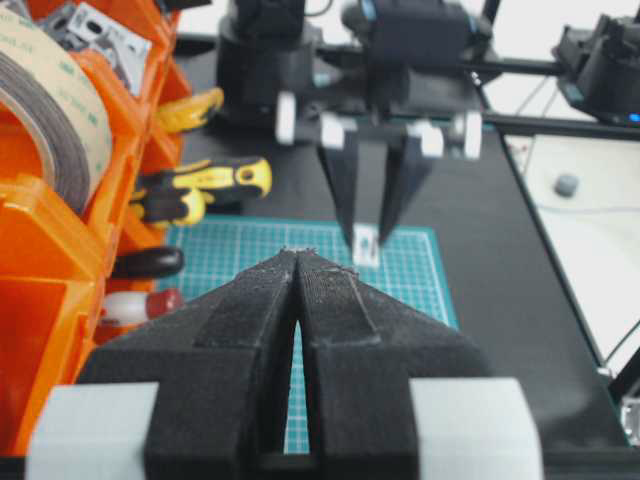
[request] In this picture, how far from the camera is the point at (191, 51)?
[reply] Estimated at 933 mm.
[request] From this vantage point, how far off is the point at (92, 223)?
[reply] About 287 mm from the camera.
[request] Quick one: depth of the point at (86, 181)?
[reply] Looks like 285 mm.
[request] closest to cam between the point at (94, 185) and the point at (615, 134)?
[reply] the point at (94, 185)
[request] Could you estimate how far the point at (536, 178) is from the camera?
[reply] Around 812 mm.
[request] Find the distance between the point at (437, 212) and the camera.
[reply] Somewhere near 722 mm.
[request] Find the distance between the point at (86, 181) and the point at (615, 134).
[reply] approx 797 mm
